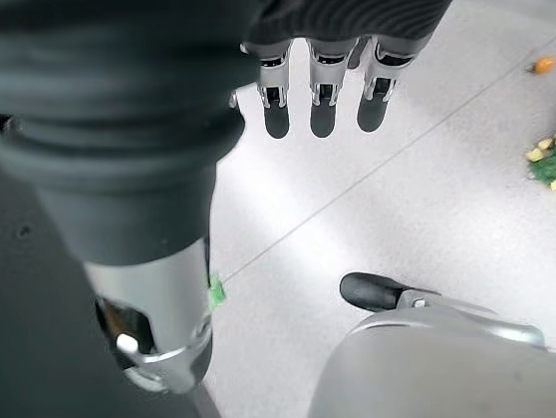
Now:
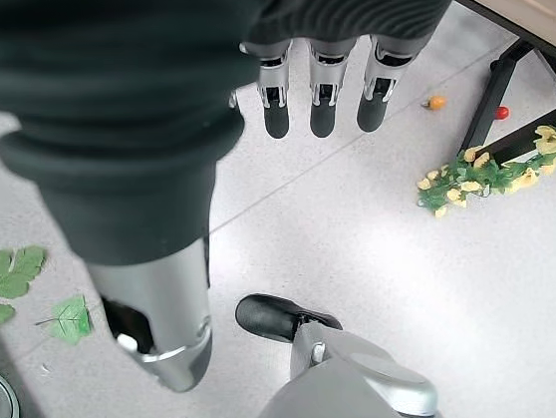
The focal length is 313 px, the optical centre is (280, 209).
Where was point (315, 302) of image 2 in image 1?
[415, 280]
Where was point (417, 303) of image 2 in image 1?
[534, 282]
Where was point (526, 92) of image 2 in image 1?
out of view
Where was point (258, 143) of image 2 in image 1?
[347, 132]
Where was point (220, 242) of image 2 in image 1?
[318, 227]
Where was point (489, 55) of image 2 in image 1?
out of view
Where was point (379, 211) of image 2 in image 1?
[481, 188]
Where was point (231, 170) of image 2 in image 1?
[324, 159]
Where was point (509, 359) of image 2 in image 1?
out of view
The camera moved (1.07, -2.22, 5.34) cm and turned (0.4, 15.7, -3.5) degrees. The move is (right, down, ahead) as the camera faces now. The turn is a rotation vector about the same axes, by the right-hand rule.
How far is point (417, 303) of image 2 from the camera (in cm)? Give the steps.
Match in image 1: (534, 282)
Lens distortion: small
With the camera's turn undone = (534, 282) rotated by (-0.4, -15.7, 3.5) degrees = (412, 284)
Disparity in y = 284 - 303 = -19 px
Pixels from centre = 284 - 209 = 75 px
Depth = (focal length * move down - pixels from centre * move ahead) / disparity = (313 * (-2.22) - 75 * 5.34) / (-19) = (-694.86 - 400.5) / (-19) = -1095.36 / (-19) = 57.7 cm
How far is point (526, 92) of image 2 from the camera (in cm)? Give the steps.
Match in image 1: out of view, so can't triangulate
Depth by eye ≈ 68.7 cm
